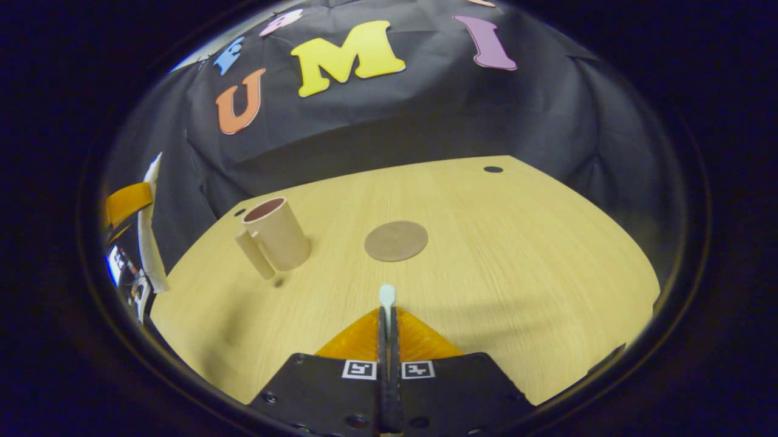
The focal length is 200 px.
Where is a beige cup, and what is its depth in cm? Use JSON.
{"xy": [276, 235], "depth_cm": 22.7}
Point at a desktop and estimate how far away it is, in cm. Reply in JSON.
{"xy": [516, 255], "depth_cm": 20.5}
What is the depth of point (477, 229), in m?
0.268
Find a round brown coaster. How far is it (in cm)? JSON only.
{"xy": [396, 241], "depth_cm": 27.9}
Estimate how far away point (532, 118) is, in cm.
40.4
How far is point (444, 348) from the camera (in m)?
0.083
